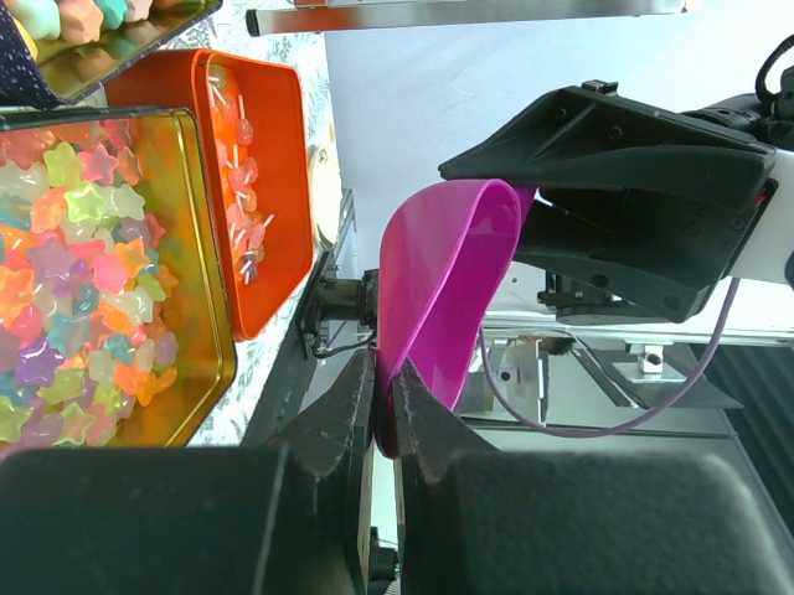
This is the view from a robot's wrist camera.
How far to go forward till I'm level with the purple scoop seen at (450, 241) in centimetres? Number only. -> 2.5
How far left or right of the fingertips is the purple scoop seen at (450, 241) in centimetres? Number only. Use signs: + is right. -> 2.0
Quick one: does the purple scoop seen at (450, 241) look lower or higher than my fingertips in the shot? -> higher
